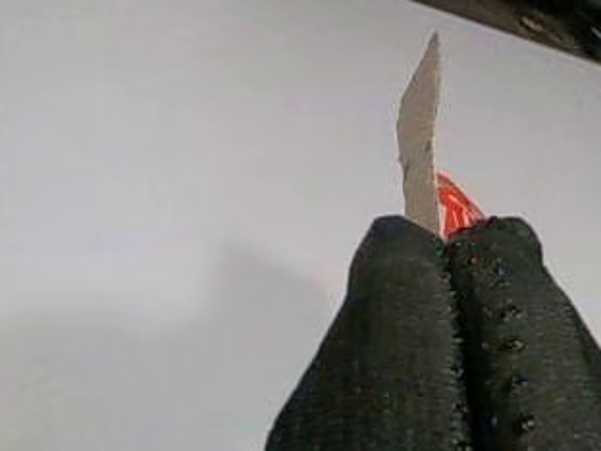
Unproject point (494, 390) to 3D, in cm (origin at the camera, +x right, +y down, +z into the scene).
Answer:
(1.6, 1.4, 6.4)

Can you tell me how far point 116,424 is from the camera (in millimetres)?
249

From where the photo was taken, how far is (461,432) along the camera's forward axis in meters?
0.06

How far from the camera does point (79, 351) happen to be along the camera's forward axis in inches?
10.70

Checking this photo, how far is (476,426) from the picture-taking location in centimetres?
6.4

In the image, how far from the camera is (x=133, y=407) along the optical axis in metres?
0.26

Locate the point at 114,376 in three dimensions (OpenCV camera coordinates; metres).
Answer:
(-0.060, 0.049, 0.265)

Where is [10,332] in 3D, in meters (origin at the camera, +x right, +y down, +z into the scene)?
(-0.095, 0.035, 0.272)

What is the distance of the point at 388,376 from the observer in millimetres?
63

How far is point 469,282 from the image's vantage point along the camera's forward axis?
0.260ft

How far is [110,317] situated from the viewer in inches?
11.35

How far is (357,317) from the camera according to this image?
0.235 ft
